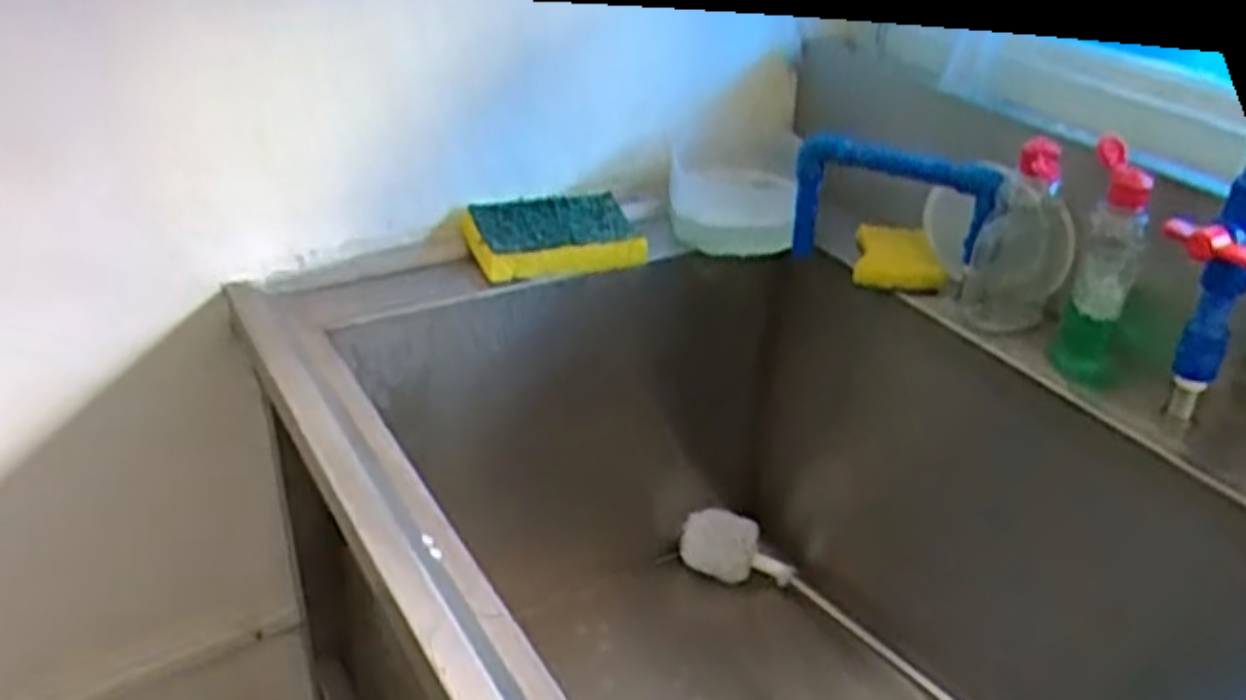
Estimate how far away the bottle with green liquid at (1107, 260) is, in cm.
80.8
